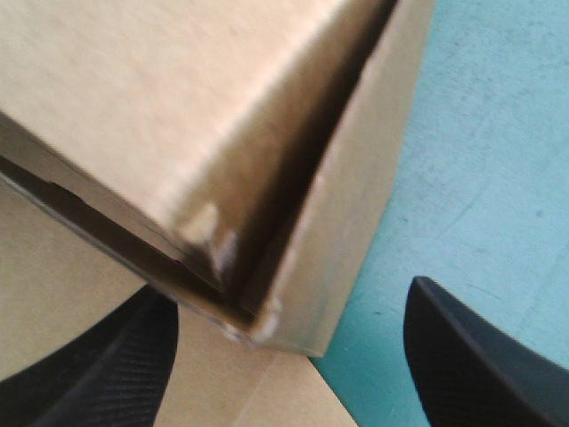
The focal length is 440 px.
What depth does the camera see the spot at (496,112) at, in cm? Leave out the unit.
27.0
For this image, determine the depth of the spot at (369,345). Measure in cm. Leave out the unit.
24.7
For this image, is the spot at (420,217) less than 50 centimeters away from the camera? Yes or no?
yes
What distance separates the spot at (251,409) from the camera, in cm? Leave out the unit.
24.1
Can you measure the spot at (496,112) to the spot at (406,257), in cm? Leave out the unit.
10.6
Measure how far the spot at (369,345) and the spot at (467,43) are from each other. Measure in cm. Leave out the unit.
19.8
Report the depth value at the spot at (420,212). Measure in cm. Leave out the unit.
26.2
